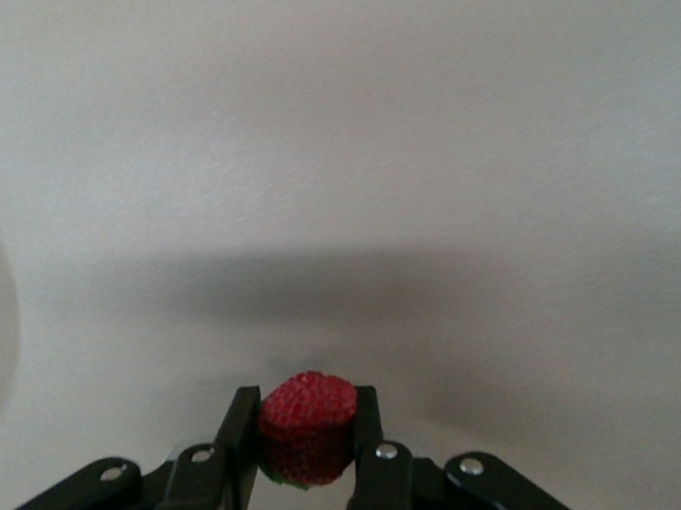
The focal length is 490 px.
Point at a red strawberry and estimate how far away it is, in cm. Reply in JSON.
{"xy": [306, 418], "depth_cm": 13.6}
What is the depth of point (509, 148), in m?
0.18
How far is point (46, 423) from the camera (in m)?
0.28
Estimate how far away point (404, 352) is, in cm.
19.9
